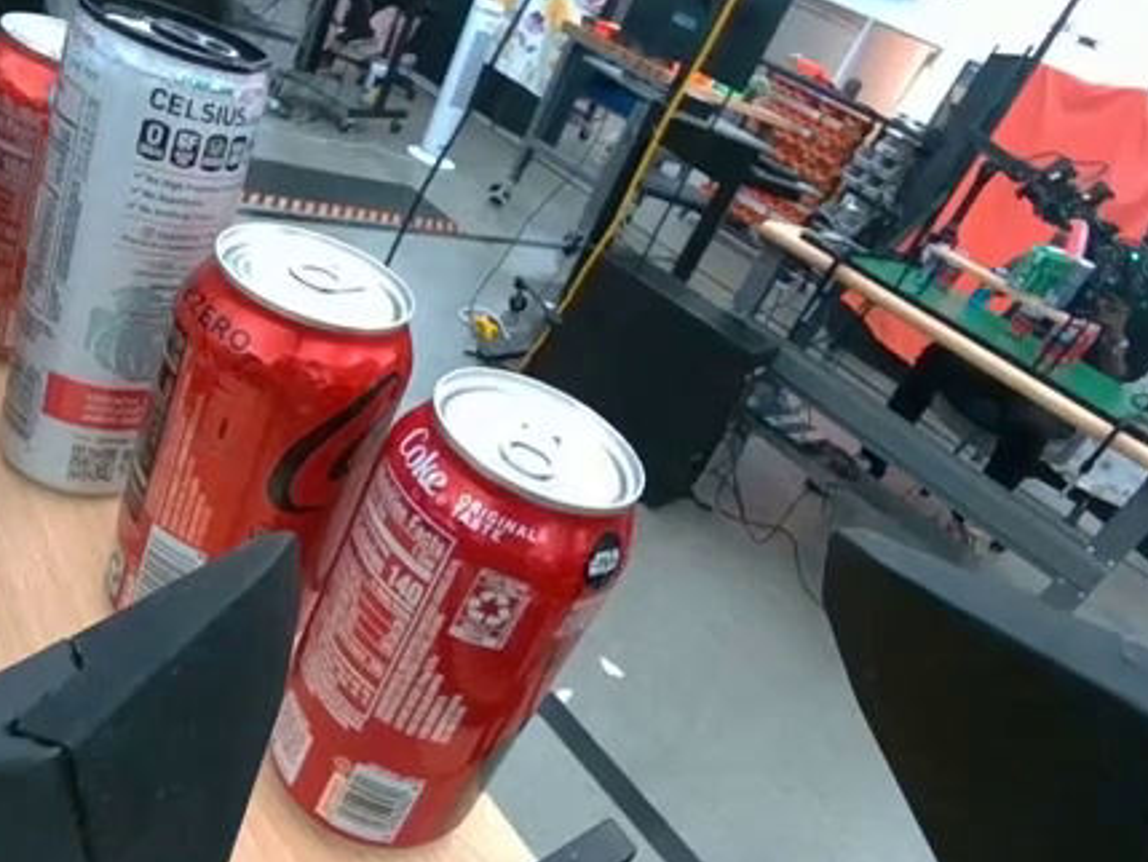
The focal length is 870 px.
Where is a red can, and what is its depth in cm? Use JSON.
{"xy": [483, 550], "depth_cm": 18.2}
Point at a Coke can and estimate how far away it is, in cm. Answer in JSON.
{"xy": [20, 57], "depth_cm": 30.8}
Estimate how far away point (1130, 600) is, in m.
3.35
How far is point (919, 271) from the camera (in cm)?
261.1
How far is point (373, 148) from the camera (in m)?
4.37
